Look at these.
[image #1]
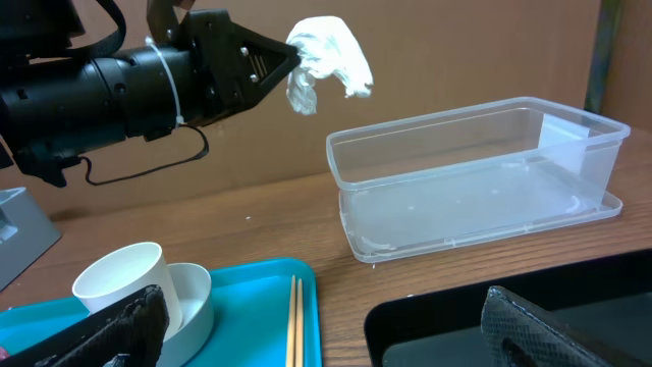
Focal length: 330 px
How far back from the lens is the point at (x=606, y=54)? Roughly 57.3 cm
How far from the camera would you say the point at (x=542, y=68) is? Roughly 57.7 cm
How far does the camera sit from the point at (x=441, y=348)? Roughly 26.9 cm
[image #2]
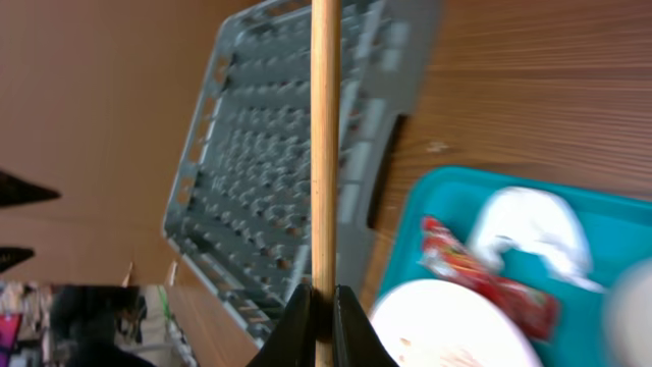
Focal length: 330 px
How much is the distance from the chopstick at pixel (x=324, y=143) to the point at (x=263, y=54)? Roughly 67.0 cm
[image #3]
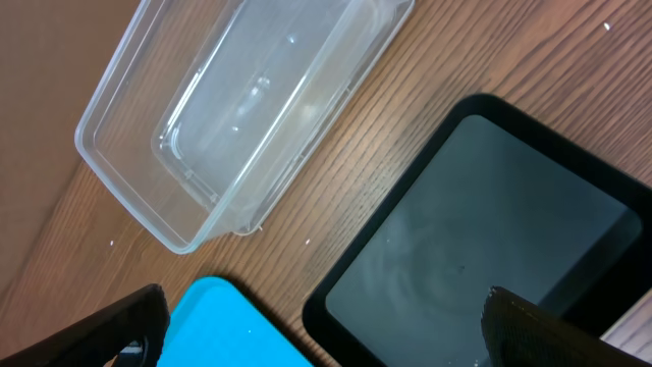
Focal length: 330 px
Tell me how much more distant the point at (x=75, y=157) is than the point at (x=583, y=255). Roughly 20.6 cm
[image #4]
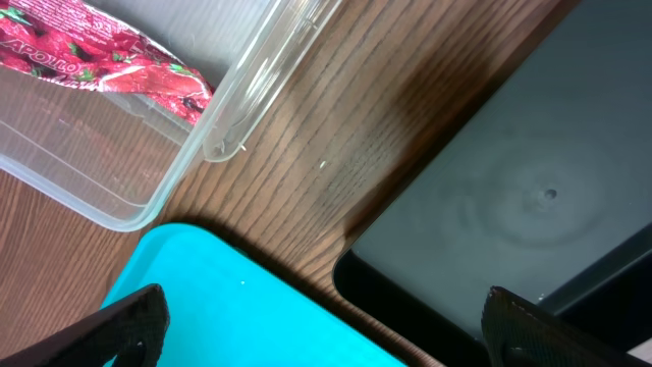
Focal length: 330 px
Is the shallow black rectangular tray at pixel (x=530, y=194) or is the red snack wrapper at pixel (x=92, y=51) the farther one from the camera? The shallow black rectangular tray
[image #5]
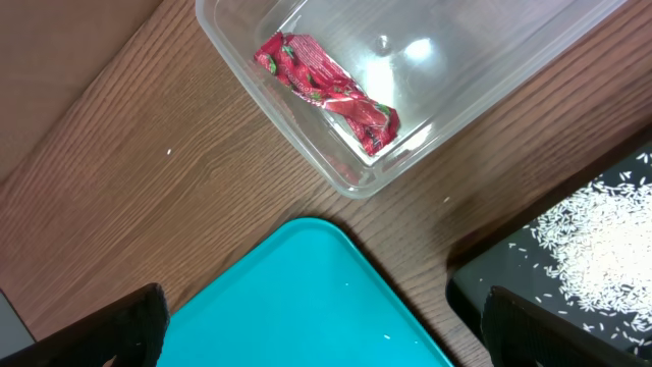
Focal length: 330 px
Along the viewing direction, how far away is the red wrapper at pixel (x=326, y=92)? Roughly 28.0 cm
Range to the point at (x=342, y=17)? Roughly 30.2 cm
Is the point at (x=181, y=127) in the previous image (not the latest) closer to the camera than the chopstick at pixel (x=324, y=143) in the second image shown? No
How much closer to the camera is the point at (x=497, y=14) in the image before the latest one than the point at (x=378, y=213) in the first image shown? 17.0 cm
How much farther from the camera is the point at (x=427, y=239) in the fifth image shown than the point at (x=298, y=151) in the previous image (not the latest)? 8.0 cm
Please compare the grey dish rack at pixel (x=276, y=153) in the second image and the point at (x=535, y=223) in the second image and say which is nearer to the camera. The point at (x=535, y=223) in the second image
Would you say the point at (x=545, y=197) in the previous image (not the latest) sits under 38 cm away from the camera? Yes
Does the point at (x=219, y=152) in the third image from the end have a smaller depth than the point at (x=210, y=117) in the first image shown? No
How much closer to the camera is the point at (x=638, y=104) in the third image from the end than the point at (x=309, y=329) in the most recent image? 9.4 cm
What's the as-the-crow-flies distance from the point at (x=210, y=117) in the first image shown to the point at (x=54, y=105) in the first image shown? Roughly 9.0 cm
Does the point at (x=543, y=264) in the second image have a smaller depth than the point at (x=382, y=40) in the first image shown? Yes
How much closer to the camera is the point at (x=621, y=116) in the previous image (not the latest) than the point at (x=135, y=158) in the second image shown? 57.6 cm
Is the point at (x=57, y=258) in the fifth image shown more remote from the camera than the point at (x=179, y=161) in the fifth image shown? Yes
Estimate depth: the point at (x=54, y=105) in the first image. Roughly 18.0 cm
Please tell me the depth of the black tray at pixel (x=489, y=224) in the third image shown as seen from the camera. Roughly 29.5 cm
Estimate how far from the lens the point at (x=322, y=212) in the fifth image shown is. Roughly 33.7 cm
